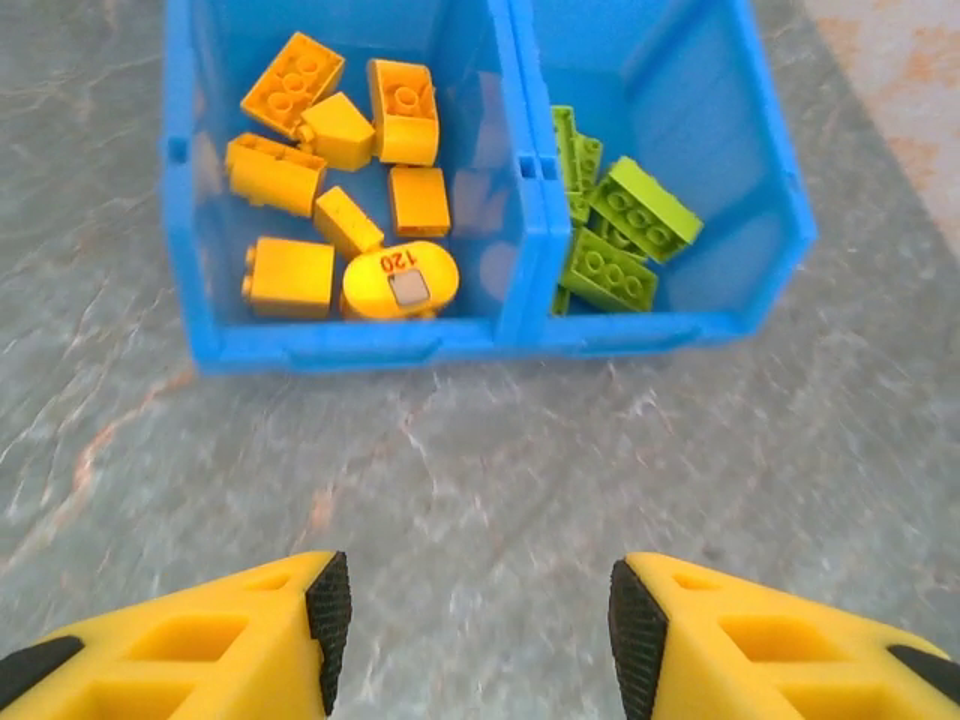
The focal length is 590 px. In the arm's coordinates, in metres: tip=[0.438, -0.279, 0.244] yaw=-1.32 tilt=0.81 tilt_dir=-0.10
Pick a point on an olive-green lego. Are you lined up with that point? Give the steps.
Olive-green lego: pixel (627, 195)
Going straight down, the gripper lands at: (339, 555)
Offset right in the image: about 0.153 m
Offset up in the image: about 0.203 m
Image right, in the arm's axes = (cos(yaw), sin(yaw)) = (cos(-1.32), sin(-1.32)) = (0.248, -0.969)
Image up, in the arm's axes = (-sin(yaw), cos(yaw)) = (0.969, 0.248)
Move = offset right * image right + offset up * image up = 0.153 * (0.248, -0.969) + 0.203 * (0.969, 0.248) = (0.235, -0.098) m
New position = tip + move = (0.438, -0.279) + (0.235, -0.098) = (0.673, -0.377) m
Length of the move = sqrt(0.235^2 + (-0.098)^2) = 0.255 m
Lined up (within 0.02 m)? 0.255 >= 0.02, so no
